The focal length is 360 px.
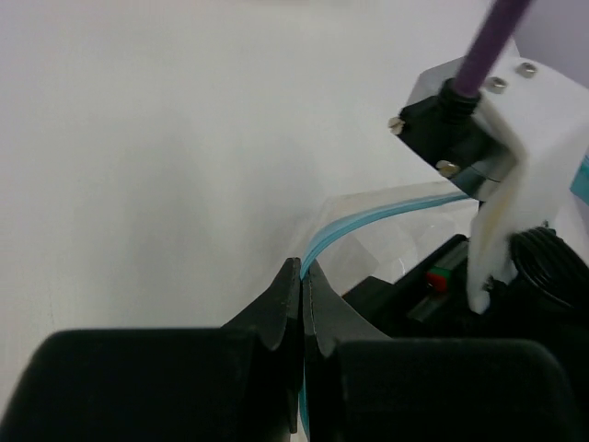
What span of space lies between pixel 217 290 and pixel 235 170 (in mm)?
99

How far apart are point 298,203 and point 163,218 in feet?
0.370

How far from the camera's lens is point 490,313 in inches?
4.46

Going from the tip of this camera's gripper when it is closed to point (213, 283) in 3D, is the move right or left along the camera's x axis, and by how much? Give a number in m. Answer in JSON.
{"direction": "left", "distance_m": 0.063}

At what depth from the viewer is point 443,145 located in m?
0.102

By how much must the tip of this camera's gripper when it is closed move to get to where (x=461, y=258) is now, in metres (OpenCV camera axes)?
(0.053, -0.007, -0.030)

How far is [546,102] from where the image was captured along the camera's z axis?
0.100m

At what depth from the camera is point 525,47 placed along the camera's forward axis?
61.6cm

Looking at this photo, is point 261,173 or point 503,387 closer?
point 503,387

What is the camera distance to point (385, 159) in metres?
0.376

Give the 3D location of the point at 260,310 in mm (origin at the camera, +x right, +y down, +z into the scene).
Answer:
(-10, 23, 91)

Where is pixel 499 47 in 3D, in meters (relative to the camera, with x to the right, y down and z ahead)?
(0.045, -0.039, 0.081)

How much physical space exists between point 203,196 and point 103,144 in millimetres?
79

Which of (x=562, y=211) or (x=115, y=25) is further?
(x=562, y=211)

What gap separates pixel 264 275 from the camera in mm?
279

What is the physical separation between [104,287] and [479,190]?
8.82 inches

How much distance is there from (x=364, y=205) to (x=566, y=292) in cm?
23.3

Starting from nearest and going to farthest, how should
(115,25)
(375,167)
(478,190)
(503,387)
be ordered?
(503,387) < (478,190) < (115,25) < (375,167)

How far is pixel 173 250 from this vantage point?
0.838ft

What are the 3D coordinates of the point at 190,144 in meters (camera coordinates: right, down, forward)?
(-0.086, -0.062, 0.286)

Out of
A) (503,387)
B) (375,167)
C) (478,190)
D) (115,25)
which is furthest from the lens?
(375,167)

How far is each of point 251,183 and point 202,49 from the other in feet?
0.435

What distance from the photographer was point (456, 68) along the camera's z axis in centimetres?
9.8

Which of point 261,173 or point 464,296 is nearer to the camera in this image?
point 464,296

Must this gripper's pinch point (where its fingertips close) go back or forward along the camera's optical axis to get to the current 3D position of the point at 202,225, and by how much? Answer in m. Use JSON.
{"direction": "forward", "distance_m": 0.121}

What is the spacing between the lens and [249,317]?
0.285 feet

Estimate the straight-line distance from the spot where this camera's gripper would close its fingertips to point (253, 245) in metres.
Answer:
0.139
